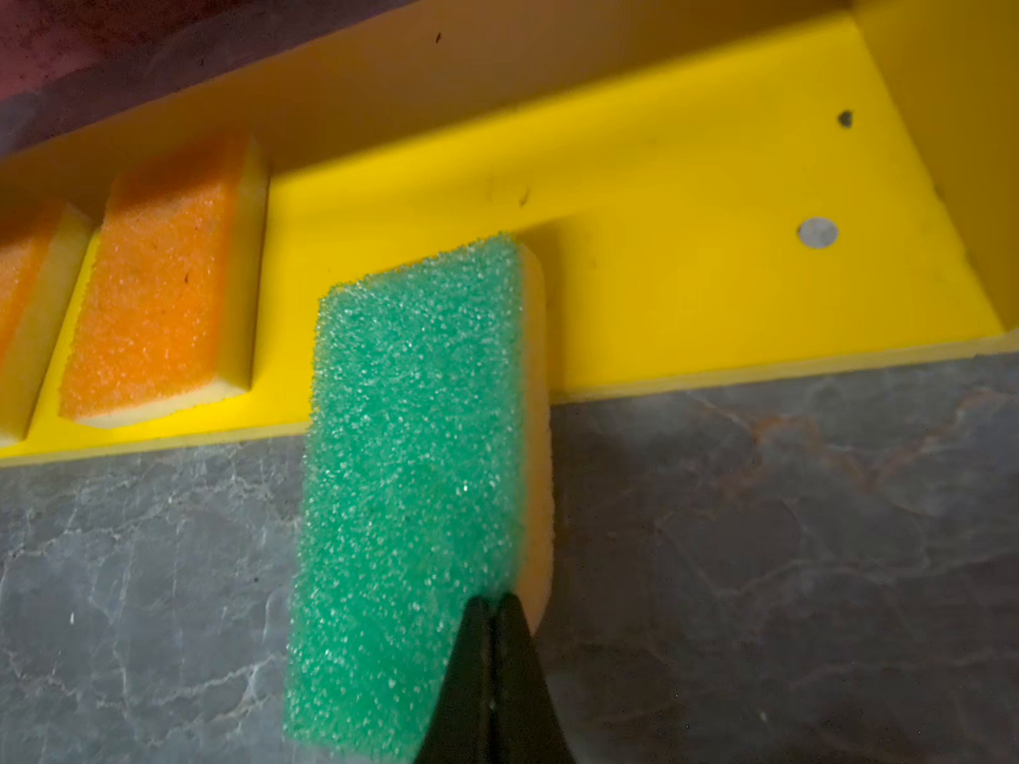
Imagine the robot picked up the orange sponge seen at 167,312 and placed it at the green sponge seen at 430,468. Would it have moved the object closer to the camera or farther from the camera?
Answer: closer
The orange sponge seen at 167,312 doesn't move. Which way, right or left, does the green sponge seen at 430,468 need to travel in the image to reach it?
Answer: left
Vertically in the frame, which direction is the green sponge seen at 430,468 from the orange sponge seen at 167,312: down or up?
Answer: down
